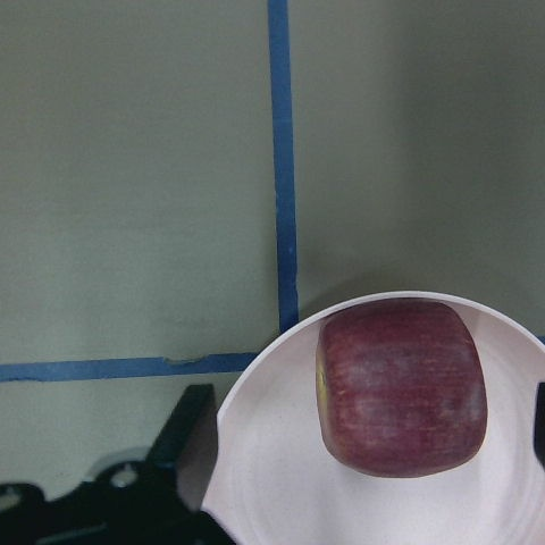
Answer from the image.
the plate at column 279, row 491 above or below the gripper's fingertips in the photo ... Below
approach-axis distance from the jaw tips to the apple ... 39 mm
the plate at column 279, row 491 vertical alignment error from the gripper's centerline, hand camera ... Down 99 mm
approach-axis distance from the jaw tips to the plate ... 99 mm
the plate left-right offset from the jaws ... Left 43 mm
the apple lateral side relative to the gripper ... Right
